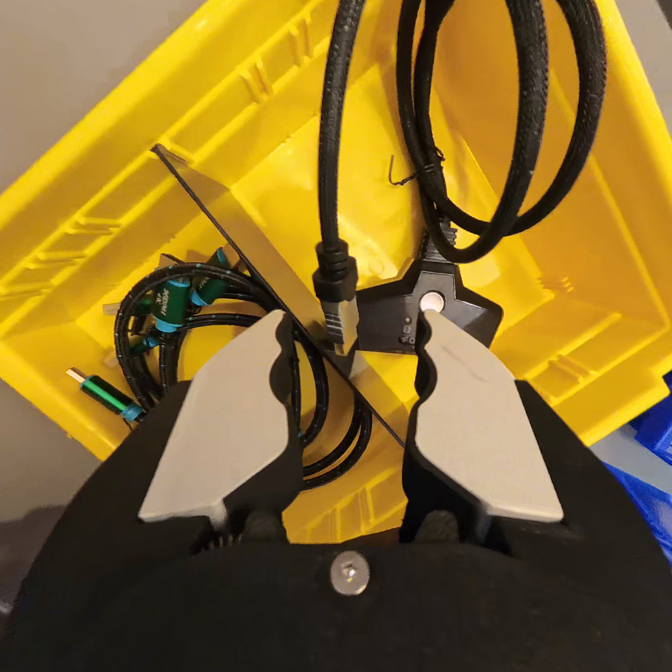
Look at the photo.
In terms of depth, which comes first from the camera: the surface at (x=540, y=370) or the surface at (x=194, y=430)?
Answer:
It's the surface at (x=194, y=430).
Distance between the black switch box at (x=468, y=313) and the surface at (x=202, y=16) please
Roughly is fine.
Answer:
It's about 7 inches.
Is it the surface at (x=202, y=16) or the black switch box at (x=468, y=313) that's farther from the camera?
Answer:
That would be the black switch box at (x=468, y=313).
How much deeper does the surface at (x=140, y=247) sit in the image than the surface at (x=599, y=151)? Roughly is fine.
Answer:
My estimate is 3 inches.
